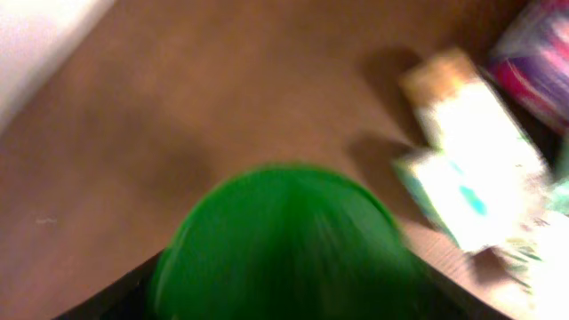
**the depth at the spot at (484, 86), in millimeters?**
roughly 209 millimeters

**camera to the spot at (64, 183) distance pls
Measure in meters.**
roughly 0.276 meters

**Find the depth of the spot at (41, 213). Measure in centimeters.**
roughly 27.7 centimeters

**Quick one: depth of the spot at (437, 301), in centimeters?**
roughly 6.7 centimeters

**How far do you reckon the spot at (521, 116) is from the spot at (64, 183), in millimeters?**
roughly 424 millimeters

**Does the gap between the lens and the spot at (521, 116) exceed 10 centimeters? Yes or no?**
yes

